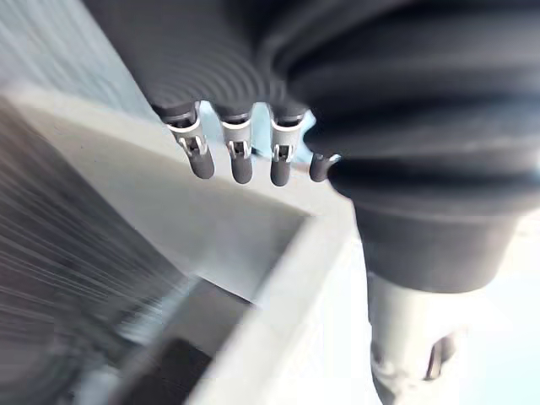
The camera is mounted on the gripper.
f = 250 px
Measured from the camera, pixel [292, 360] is 0.184 m away.
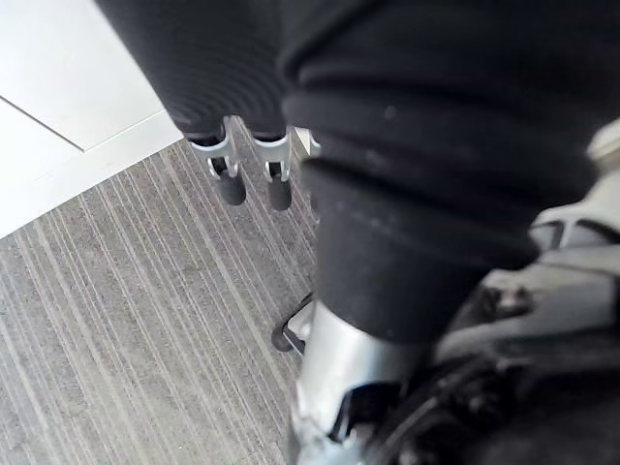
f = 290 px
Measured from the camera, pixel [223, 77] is 0.084 m away.
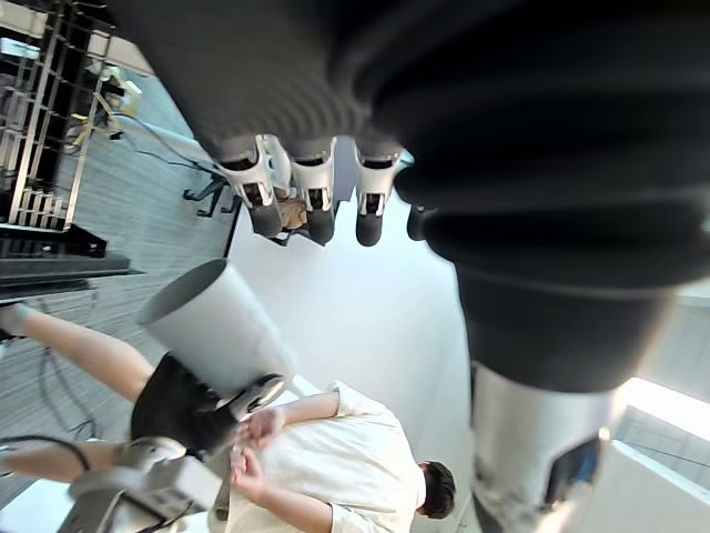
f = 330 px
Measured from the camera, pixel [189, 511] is 0.242 m away.
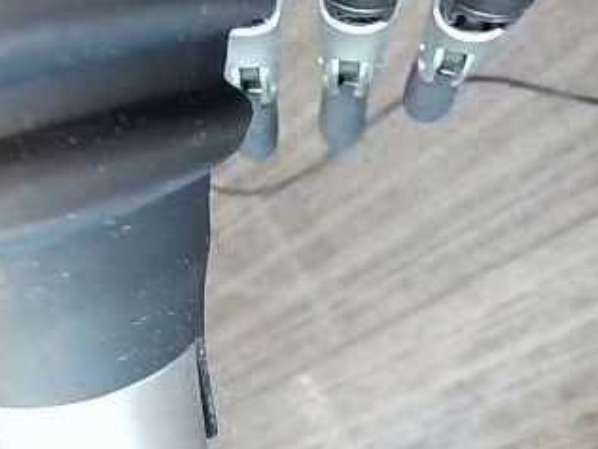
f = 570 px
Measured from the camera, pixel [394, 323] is 0.622 m away.
